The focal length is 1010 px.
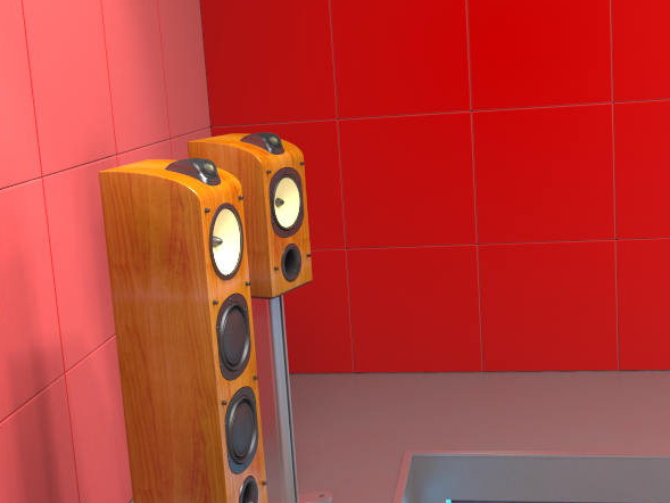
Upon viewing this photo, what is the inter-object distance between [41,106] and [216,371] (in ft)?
2.79

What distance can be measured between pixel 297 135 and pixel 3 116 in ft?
5.59

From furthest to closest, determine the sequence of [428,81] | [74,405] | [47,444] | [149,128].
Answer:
[428,81] > [149,128] > [74,405] > [47,444]

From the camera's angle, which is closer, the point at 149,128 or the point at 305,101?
the point at 149,128

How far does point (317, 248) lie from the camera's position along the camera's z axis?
392 centimetres

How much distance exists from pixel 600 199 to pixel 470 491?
1.21 metres

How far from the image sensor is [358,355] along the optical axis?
398cm

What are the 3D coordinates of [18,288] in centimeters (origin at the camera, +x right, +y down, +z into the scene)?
(-73, 9, 230)

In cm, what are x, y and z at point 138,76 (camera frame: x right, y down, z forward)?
(-61, -55, 311)

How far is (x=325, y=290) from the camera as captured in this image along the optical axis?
3946 millimetres

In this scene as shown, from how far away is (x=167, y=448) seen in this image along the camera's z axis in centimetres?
215

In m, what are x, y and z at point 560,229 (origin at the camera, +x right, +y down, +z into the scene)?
(0.83, -0.08, 3.76)

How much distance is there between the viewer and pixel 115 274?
2.10 meters

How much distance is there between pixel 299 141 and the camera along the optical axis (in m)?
3.84

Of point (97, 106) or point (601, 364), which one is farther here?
point (601, 364)

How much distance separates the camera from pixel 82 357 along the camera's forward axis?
104 inches

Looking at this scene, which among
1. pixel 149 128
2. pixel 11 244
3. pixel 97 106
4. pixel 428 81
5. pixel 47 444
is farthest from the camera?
pixel 428 81

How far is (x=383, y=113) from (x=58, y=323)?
1688 millimetres

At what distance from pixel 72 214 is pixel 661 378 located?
225cm

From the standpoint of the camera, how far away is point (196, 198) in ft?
6.57

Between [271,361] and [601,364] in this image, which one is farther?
[601,364]

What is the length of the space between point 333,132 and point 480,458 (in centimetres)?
135

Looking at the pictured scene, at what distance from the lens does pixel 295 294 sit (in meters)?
3.97
